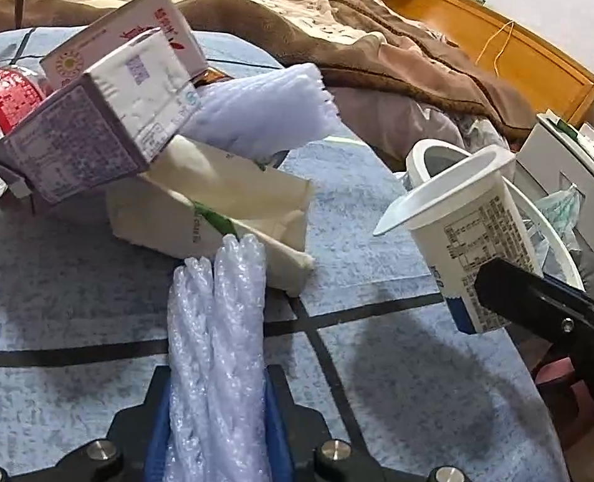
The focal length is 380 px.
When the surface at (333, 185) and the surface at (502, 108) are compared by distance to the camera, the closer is the surface at (333, 185).
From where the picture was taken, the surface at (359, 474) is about 7 cm away.
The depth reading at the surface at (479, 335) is 20 cm.
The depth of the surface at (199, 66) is 16 cm.
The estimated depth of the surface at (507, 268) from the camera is 12 cm.
